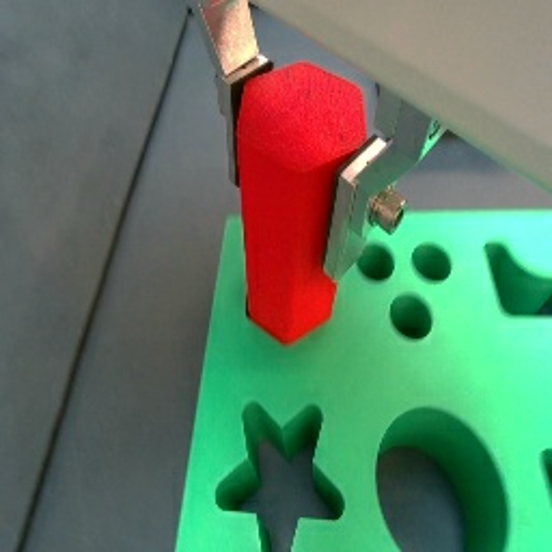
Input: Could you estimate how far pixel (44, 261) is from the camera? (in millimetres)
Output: around 237 millimetres
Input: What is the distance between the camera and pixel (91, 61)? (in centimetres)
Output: around 32.1 centimetres
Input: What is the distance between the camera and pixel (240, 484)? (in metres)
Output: around 0.167 metres
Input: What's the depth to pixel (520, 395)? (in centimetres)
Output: around 15.5 centimetres
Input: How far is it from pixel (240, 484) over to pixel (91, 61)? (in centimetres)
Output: around 32.0 centimetres
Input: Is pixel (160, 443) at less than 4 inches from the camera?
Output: no
